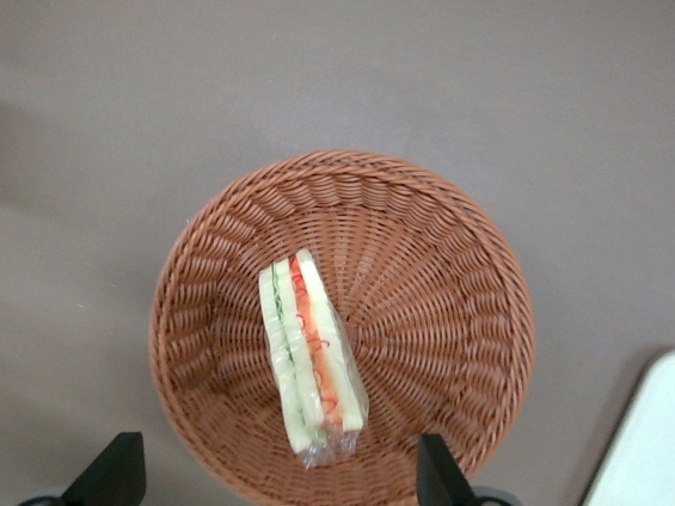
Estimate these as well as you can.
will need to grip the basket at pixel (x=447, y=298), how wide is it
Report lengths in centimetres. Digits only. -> 29.1
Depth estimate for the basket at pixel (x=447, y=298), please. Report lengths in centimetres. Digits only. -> 39.0
